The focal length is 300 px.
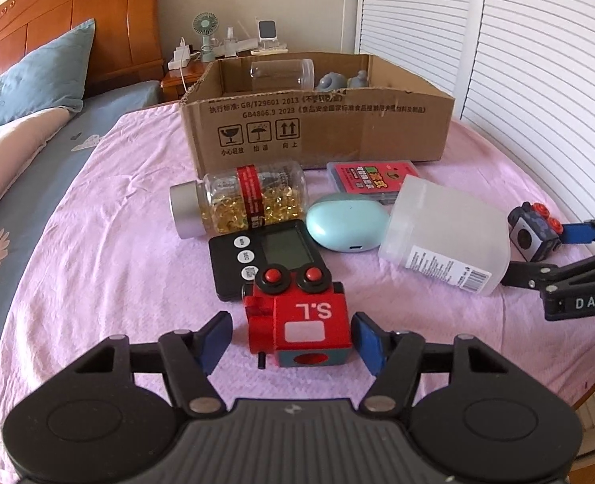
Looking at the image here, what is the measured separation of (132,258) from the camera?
19.9 cm

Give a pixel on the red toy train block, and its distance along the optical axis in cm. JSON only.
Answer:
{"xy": [300, 322], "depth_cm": 13.5}

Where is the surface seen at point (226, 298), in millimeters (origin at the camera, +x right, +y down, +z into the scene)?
(-42, 33, 169)

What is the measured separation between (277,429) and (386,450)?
0.022 m

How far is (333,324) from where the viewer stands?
135mm

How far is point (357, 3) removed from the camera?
0.988 m

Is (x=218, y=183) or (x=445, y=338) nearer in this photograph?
(x=445, y=338)

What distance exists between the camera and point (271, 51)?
923mm

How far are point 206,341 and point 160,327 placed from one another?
0.233ft

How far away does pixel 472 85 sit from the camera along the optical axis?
543mm

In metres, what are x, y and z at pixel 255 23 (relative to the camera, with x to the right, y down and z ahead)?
(-0.174, -0.939, 1.015)

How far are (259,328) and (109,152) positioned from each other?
332 mm

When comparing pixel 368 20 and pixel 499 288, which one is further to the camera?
pixel 368 20

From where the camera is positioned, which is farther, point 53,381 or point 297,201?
point 297,201

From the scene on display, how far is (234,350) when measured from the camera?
15.2 cm

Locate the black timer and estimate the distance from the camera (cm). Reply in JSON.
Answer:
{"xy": [268, 254], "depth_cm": 19.1}

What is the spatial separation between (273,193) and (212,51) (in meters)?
1.073

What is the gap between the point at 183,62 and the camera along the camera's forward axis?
884 mm

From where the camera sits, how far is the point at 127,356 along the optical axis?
76mm
